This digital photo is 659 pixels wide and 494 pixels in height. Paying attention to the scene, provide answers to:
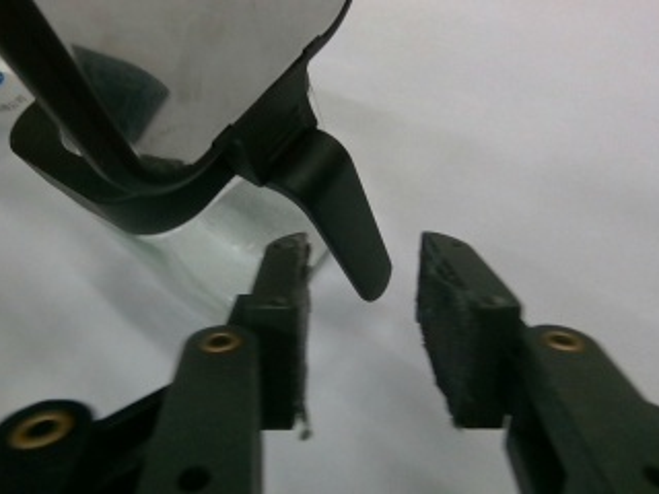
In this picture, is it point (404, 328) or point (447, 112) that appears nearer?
point (404, 328)

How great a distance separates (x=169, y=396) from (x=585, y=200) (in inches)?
6.42

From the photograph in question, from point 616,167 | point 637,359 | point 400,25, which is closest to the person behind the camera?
point 637,359

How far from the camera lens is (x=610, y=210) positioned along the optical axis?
0.530ft

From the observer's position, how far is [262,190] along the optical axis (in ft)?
0.69

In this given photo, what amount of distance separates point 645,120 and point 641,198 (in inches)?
1.65

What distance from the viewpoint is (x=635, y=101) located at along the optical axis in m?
0.19

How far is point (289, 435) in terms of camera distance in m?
0.14

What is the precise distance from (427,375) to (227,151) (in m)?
0.09

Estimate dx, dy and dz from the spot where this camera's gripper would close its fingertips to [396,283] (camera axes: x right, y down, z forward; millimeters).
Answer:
(16, 7, 53)

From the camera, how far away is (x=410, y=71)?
0.766 ft

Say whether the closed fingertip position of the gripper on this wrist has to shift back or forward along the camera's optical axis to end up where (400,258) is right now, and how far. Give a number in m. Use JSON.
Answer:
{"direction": "forward", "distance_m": 0.059}

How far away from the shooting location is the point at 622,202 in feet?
0.53

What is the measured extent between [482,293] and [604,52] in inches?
7.67

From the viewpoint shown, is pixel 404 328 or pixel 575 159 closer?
pixel 404 328

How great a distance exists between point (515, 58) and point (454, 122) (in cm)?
5.2

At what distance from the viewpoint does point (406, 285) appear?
0.17 meters

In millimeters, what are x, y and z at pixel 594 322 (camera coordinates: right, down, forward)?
(84, 24, 142)

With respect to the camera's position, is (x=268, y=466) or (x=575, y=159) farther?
(x=575, y=159)

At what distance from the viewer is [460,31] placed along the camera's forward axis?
0.794 ft

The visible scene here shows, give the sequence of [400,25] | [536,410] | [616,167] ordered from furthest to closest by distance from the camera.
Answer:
1. [400,25]
2. [616,167]
3. [536,410]

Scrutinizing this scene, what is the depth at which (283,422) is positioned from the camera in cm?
7.4

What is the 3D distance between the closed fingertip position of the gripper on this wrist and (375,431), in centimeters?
5.8

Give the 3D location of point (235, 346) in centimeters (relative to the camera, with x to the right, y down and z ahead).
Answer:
(-1.4, 1.5, 6.8)

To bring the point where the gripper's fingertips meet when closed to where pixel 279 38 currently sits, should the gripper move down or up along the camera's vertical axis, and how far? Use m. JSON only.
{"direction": "up", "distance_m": 0.046}

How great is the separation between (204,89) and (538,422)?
0.240 feet

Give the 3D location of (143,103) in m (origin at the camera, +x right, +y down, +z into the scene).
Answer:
(-0.027, -0.021, 0.065)
